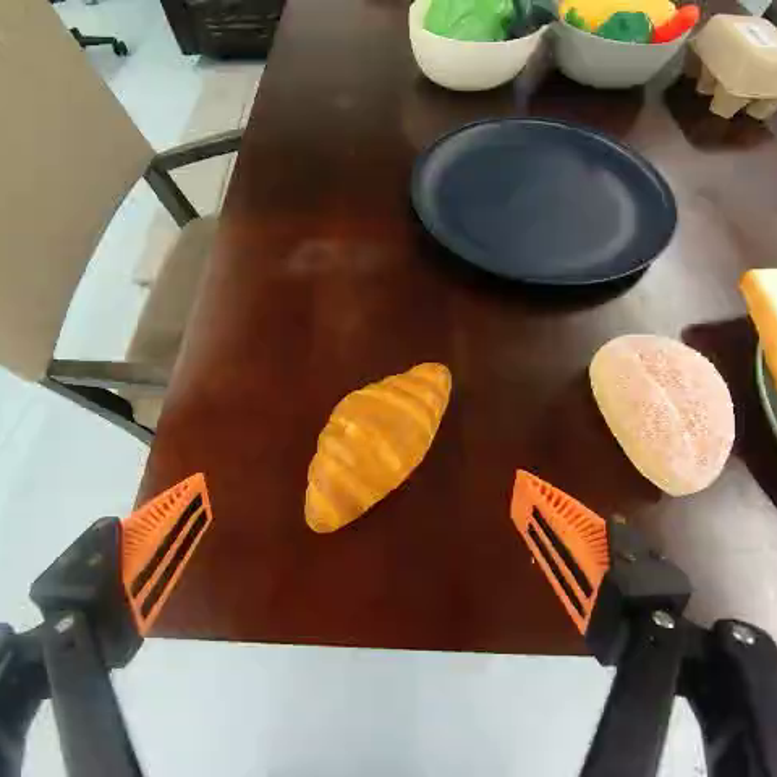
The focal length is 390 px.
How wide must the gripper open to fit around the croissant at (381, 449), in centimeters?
Around 6.4 cm.

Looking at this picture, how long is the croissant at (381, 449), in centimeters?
Around 13.4 cm.

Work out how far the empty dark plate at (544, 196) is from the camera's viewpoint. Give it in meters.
Around 0.398 m.

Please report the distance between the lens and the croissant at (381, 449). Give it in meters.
Around 0.239 m.

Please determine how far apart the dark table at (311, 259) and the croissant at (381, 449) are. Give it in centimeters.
Around 22.1 cm.

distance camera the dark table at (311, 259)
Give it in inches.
Around 14.6 in.

